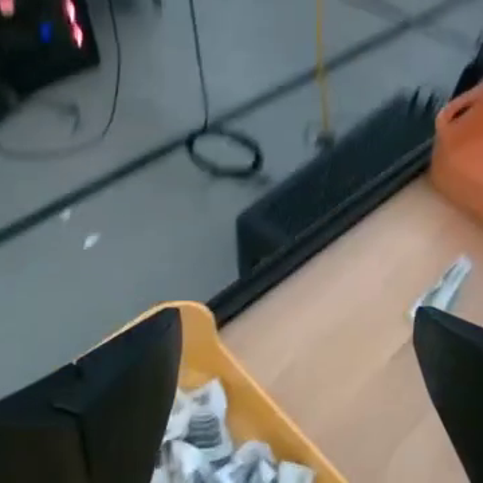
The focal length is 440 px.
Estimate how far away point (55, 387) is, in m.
0.066
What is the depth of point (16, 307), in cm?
129.7
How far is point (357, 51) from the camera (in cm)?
221.3
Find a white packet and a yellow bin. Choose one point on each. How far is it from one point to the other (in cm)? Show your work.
White packet: pixel (208, 436), depth ≈ 28.8 cm
Yellow bin: pixel (259, 423), depth ≈ 29.6 cm
Gap in the image plane ≈ 3.5 cm
Depth gap = 29.6 - 28.8 = 0.8 cm
Straight-line distance = sqrt(gap in the image plane^2 + depth gap^2) = sqrt(3.5^2 + 0.8^2) = 3.6 cm
